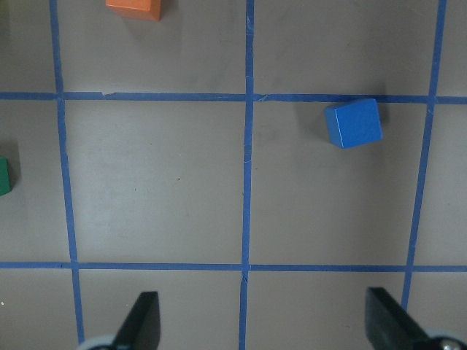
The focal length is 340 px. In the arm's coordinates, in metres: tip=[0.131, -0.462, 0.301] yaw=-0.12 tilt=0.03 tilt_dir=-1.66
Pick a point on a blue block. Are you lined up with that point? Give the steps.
Blue block: pixel (354, 124)
Spot straight below the gripper: (244, 185)
Gap right in the image ≈ 0.129 m
Gap up in the image ≈ 0.079 m
Image right, in the arm's axes = (cos(yaw), sin(yaw)) = (cos(-0.12), sin(-0.12)) = (0.993, -0.120)
Image up, in the arm's axes = (-sin(yaw), cos(yaw)) = (0.120, 0.993)
Move = gap right × image right + gap up × image up = 0.129 × (0.993, -0.120) + 0.079 × (0.120, 0.993) = (0.138, 0.063) m
New position = tip + move = (0.131, -0.462) + (0.138, 0.063) = (0.269, -0.399) m
Length of the move = √(0.138² + 0.063²) = 0.152 m
Lined up (within 0.02 m)? 0.152 ≥ 0.02, so no
